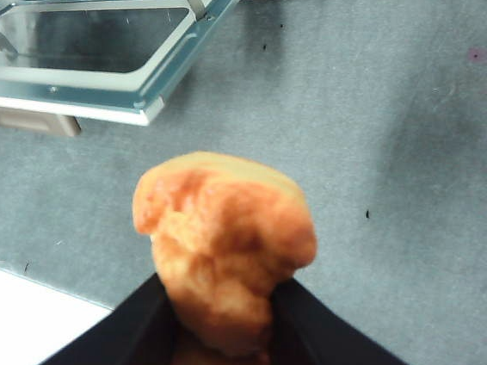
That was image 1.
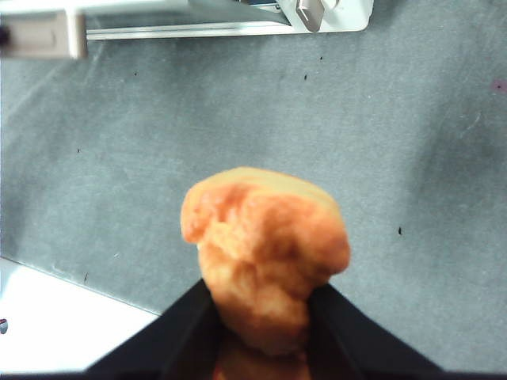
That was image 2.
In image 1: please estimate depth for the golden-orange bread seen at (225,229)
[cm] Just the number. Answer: 8.7
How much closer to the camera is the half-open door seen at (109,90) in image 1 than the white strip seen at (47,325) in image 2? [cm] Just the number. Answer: 20.5
